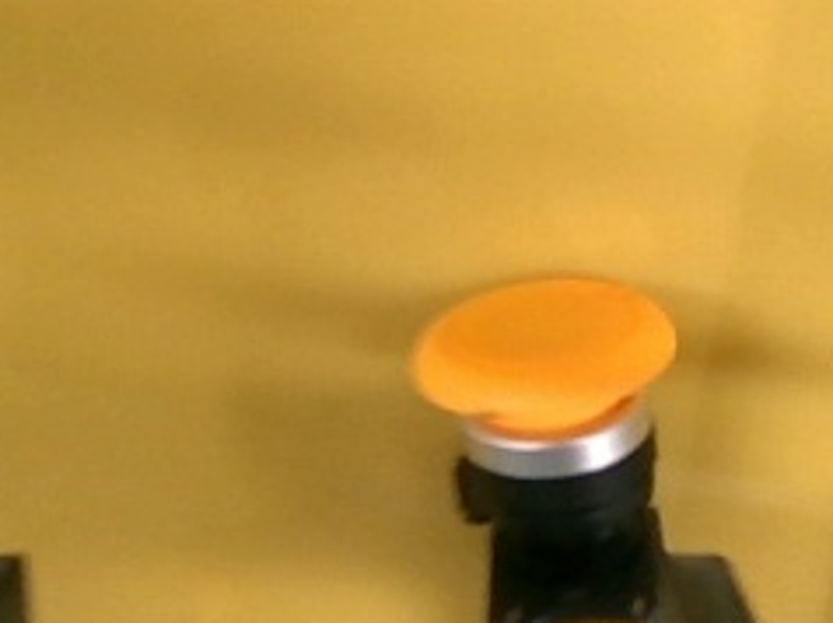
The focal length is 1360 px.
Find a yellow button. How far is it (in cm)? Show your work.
Location: (547, 355)
Opposite edges: (414, 357), (673, 357)
Size in the image = 673 - 414 = 259 px
Actual size ≈ 3.8 cm
Distance = focal length * actual size / size in the image = 1360 * 3.8 / 259 = 20.0 cm
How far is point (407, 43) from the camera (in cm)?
21.5
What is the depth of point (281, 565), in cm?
24.3
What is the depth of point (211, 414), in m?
0.24
